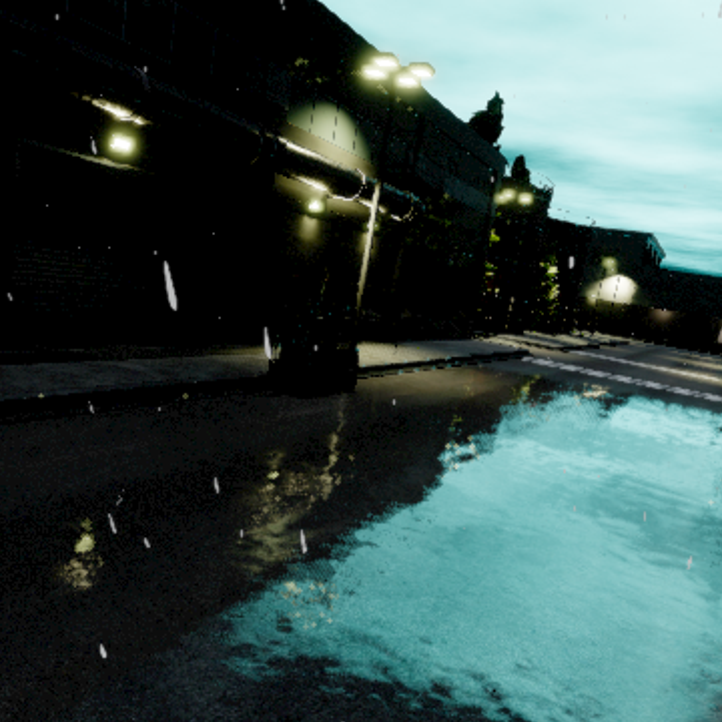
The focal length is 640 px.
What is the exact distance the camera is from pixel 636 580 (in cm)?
781

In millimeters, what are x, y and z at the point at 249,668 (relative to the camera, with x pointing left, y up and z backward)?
(868, -2396, -4842)

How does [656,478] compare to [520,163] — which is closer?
[656,478]

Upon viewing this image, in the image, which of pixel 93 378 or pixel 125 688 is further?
pixel 93 378

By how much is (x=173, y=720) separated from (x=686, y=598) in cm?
614

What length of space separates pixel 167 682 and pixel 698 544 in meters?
8.20

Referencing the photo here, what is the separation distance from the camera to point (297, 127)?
70.6 ft

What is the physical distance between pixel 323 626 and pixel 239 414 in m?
7.59

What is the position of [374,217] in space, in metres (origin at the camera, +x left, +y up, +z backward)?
(-0.43, 4.99, -22.93)

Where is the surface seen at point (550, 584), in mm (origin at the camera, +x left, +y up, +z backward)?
(-2171, -2583, -7281)

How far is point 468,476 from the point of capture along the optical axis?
11.1 metres

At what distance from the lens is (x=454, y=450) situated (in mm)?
12772

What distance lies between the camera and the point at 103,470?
8.48m

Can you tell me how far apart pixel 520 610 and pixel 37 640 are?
4.51 meters

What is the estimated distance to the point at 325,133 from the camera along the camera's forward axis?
2319cm

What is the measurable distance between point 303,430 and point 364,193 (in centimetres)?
1319

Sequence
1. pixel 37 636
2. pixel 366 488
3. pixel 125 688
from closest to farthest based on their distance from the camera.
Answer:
pixel 125 688 < pixel 37 636 < pixel 366 488

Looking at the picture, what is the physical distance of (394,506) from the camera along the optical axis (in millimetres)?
8986

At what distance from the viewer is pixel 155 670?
15.2ft

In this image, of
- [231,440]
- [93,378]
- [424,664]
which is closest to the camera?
[424,664]

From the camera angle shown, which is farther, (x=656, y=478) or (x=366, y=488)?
(x=656, y=478)

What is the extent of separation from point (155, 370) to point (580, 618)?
423 inches

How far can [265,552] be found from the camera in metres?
6.87
